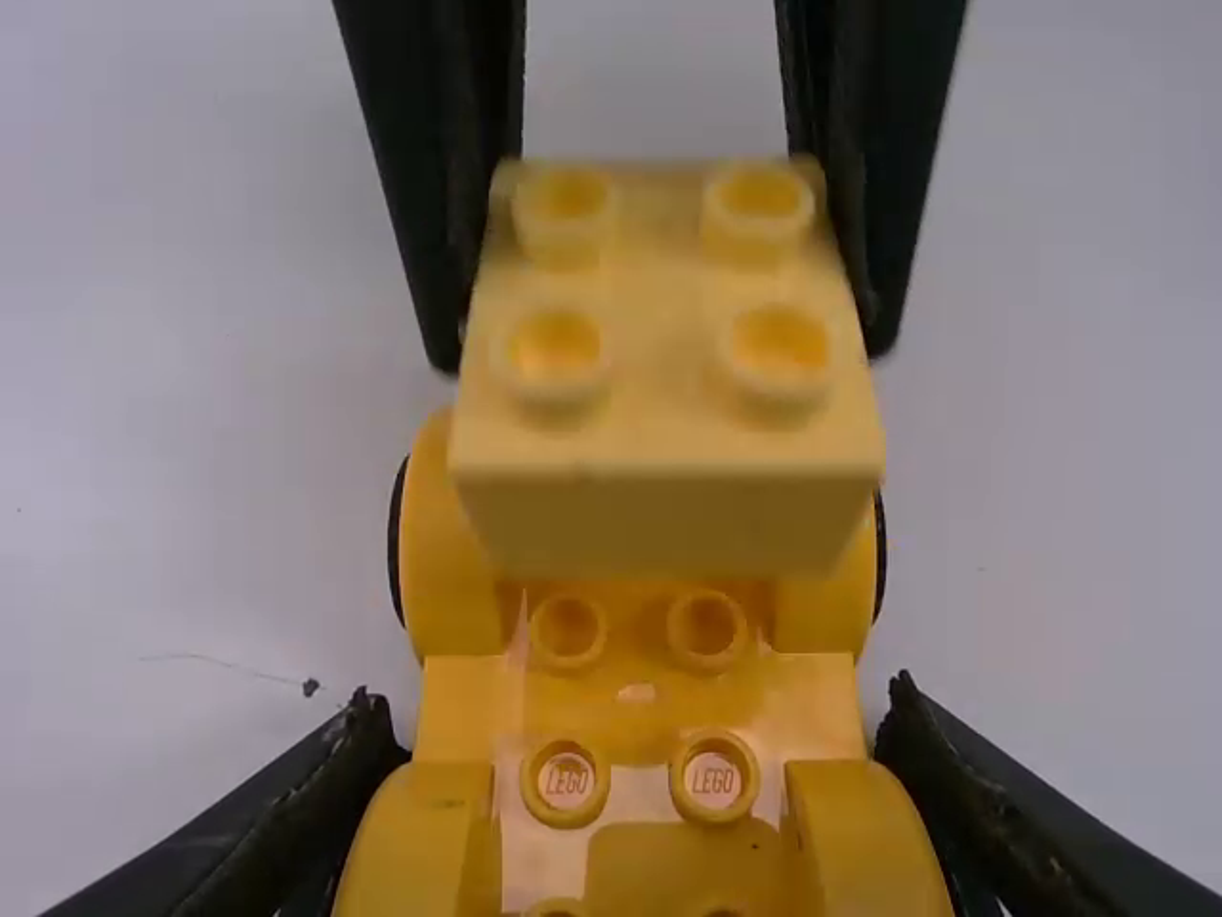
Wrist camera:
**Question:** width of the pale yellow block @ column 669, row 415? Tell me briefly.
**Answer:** The breadth of the pale yellow block @ column 669, row 415 is about 3.3 cm.

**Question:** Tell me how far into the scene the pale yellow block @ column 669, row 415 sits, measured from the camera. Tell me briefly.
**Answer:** In camera coordinates, the pale yellow block @ column 669, row 415 has a depth of 5.9 cm.

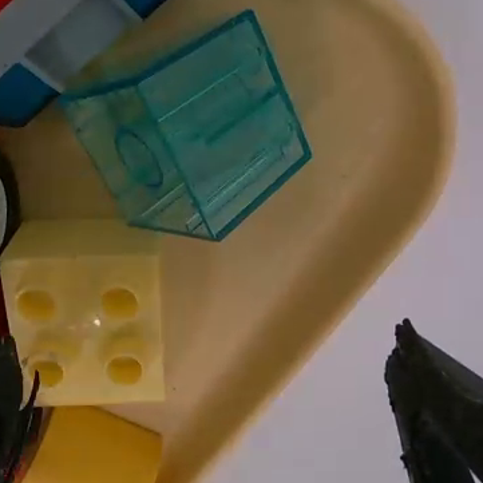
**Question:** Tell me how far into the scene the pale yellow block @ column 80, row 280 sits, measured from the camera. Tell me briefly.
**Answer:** In camera coordinates, the pale yellow block @ column 80, row 280 has a depth of 10.5 cm.

